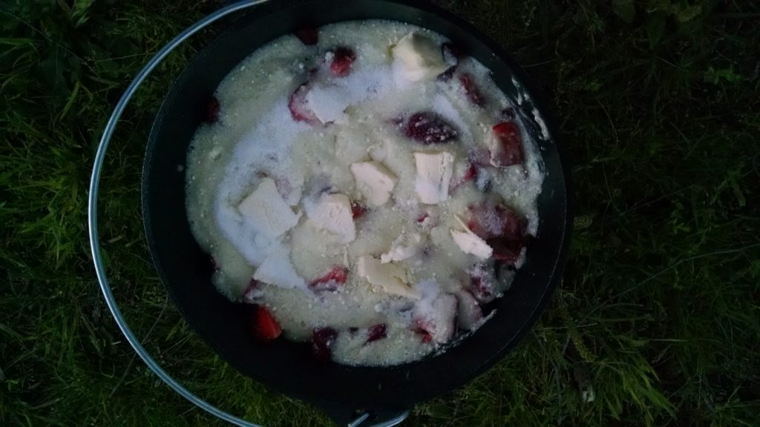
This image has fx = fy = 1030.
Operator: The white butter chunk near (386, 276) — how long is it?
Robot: Roughly 2 inches
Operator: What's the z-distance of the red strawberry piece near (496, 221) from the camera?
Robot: Roughly 27 inches
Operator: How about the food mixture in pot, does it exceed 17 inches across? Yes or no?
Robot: No
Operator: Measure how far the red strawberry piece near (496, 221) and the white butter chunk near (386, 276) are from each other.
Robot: Roughly 3 inches
